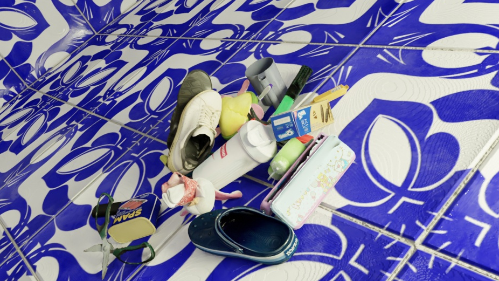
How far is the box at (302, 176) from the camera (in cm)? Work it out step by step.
Edges: (341, 141), (278, 218)
Real span across the line of sight ≈ 20.0 cm
Span in pixels = √((341 − 278)² + (218 − 141)²) = 99 px
Focal length ≈ 490 px
Depth = focal length × real span ÷ span in pixels = 490 × 20.0 ÷ 99 = 99.0 cm
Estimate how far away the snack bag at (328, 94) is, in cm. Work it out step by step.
Edges: (311, 103), (347, 85)
Real span across the line of sight ≈ 9.9 cm
Span in pixels = √((347 − 311)² + (103 − 85)²) = 40 px
Depth = focal length × real span ÷ span in pixels = 490 × 9.9 ÷ 40 = 121.3 cm
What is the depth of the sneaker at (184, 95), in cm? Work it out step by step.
Edges: (210, 79), (166, 141)
Real span across the line of sight ≈ 21.1 cm
Span in pixels = √((210 − 166)² + (141 − 79)²) = 76 px
Depth = focal length × real span ÷ span in pixels = 490 × 21.1 ÷ 76 = 136.0 cm
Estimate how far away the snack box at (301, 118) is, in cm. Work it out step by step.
Edges: (272, 130), (332, 112)
Real span across the line of sight ≈ 13.4 cm
Span in pixels = √((332 − 272)² + (130 − 112)²) = 63 px
Depth = focal length × real span ÷ span in pixels = 490 × 13.4 ÷ 63 = 104.2 cm
